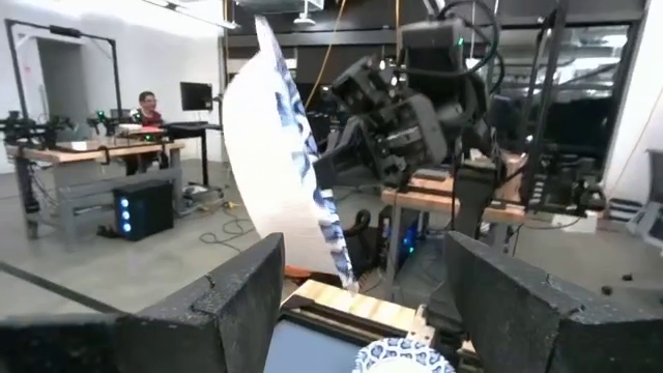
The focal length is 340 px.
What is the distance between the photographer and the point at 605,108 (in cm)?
339.9

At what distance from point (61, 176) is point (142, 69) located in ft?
6.454

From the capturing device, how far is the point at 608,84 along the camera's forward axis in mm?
3367

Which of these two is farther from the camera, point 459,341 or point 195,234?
point 195,234

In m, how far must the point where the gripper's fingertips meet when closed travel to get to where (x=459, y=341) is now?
0.613

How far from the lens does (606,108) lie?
3396mm

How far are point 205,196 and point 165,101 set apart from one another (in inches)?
55.60

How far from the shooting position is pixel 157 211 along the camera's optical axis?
10.174ft

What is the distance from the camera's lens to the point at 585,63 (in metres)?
3.411

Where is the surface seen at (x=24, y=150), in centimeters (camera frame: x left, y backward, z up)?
(215.1, -230.2, 27.5)

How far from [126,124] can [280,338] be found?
9.766 ft

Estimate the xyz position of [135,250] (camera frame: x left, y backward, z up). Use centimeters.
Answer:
(171.5, -286.8, -51.5)

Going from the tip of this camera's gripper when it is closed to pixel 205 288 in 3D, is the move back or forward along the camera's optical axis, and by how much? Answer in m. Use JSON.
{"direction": "back", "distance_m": 0.041}

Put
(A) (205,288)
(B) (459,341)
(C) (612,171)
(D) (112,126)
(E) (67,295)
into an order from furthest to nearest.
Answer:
(C) (612,171) → (D) (112,126) → (E) (67,295) → (B) (459,341) → (A) (205,288)

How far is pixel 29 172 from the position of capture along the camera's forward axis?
293.2 cm

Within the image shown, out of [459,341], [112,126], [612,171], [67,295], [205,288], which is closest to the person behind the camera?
[205,288]

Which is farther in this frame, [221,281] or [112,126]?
[112,126]

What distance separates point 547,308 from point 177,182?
363.3 cm

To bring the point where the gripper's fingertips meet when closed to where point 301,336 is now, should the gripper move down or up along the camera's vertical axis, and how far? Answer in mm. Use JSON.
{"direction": "down", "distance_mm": 295}

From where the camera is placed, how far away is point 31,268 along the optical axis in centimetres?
249.4

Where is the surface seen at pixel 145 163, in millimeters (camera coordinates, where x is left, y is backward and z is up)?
(1790, -3161, 258)

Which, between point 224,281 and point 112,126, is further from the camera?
point 112,126

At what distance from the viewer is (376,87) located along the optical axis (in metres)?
0.305

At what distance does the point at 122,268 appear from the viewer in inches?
101.19

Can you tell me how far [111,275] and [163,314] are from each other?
296.4cm

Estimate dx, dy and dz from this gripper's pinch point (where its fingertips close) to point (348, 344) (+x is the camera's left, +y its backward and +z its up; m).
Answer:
(-0.020, -0.592, -0.304)

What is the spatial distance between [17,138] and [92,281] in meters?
1.108
